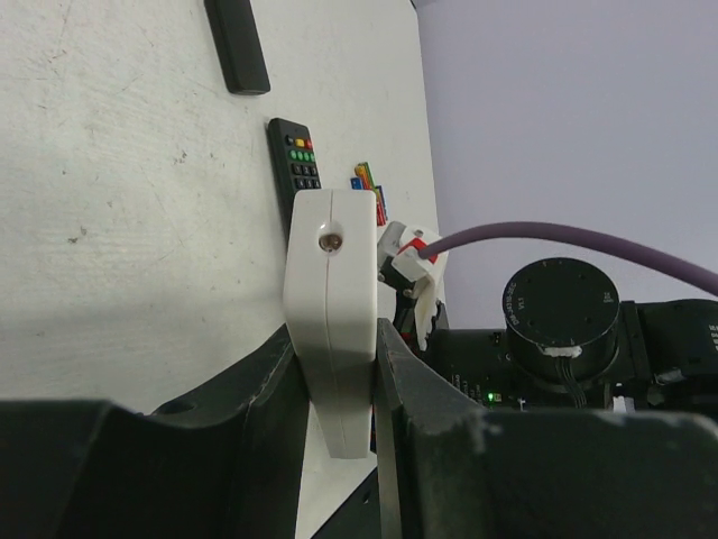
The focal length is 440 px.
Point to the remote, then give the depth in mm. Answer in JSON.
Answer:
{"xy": [331, 292], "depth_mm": 95}

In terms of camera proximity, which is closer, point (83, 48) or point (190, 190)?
point (83, 48)

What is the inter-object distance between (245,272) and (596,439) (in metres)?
0.272

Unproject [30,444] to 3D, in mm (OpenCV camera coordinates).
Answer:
(-24, 12, 32)

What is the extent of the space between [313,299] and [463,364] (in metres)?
0.221

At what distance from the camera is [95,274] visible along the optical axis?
0.192 meters

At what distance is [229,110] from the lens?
0.945ft

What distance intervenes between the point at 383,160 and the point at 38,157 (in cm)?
43.7

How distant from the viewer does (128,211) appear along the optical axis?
210 millimetres

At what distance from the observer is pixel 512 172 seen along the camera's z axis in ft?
2.604

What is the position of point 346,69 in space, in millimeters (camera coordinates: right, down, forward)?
(-12, -225, 481)

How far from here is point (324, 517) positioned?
35.1 cm

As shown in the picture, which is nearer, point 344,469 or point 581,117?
point 344,469

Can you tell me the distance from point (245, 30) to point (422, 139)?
0.520 m

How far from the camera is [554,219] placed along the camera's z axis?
0.765m

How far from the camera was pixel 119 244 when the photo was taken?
8.03 inches

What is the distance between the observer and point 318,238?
10.0cm

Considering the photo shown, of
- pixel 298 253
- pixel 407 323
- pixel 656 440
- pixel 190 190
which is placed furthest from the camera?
pixel 407 323
